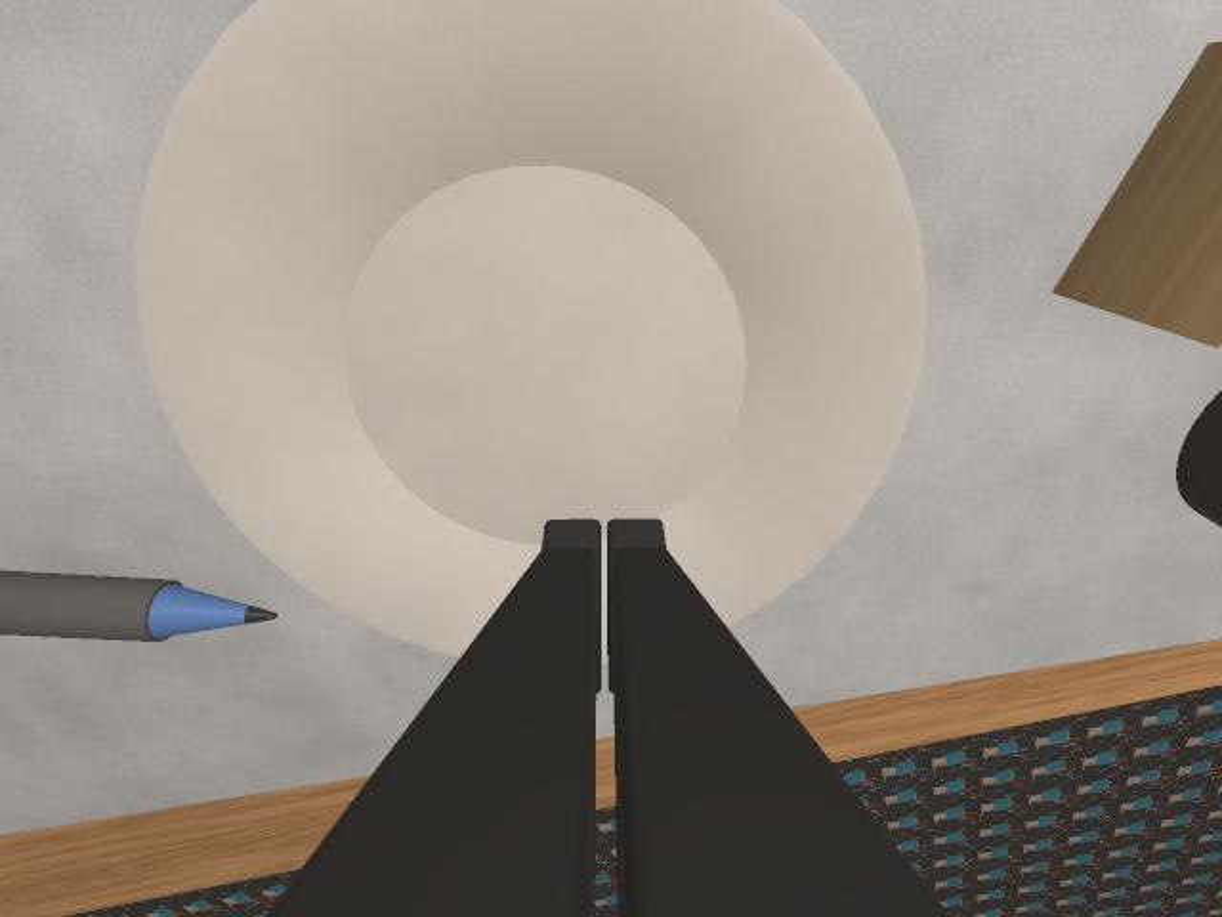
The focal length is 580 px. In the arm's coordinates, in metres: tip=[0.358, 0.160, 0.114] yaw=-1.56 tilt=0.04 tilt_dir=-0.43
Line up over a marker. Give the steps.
Marker: at (113, 608)
Going straight down, the gripper lands at: (599, 420)
Offset right in the image ≈ -0.142 m
Offset up in the image ≈ -0.052 m
Image right, in the arm's axes = (cos(yaw), sin(yaw)) = (cos(-1.56), sin(-1.56)) = (0.011, -1.000)
Image up, in the arm's axes = (-sin(yaw), cos(yaw)) = (1.000, 0.011)
Move = offset right × image right + offset up × image up = -0.142 × (0.011, -1.000) + (-0.052) × (1.000, 0.011) = (-0.054, 0.141) m
New position = tip + move = (0.358, 0.160) + (-0.054, 0.141) = (0.304, 0.301) m
Length of the move = √((-0.054)² + 0.141²) = 0.151 m
Lined up to begin with (within 0.02 m)? 0.151 ≥ 0.02, so no
